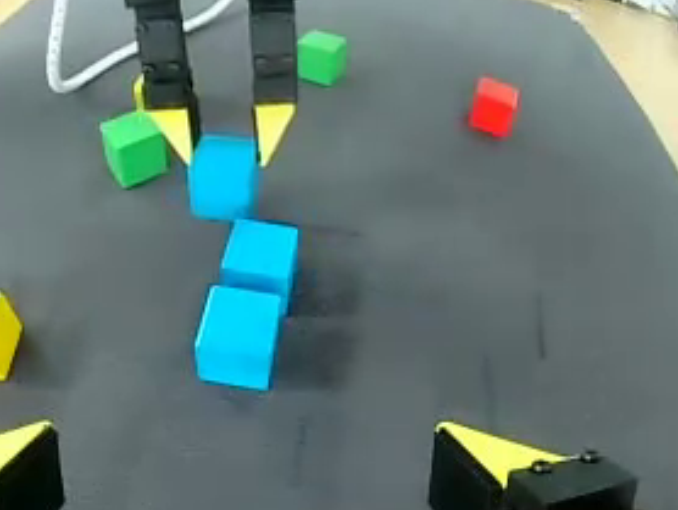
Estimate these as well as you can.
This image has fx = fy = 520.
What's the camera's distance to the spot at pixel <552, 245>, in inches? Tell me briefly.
Around 11.7 inches.

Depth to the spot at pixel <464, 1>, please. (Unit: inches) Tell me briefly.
22.1 inches.

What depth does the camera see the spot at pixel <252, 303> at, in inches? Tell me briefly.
It's 8.1 inches away.

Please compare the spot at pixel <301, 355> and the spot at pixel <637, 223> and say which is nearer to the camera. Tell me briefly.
The spot at pixel <301, 355> is closer.

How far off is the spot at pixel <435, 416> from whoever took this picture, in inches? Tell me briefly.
It's about 8.5 inches away.

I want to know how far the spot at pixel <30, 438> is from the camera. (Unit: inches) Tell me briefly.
The depth is 3.4 inches.

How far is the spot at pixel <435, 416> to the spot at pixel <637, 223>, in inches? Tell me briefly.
~8.9 inches

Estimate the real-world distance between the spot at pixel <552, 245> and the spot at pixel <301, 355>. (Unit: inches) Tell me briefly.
Estimated: 6.7 inches.

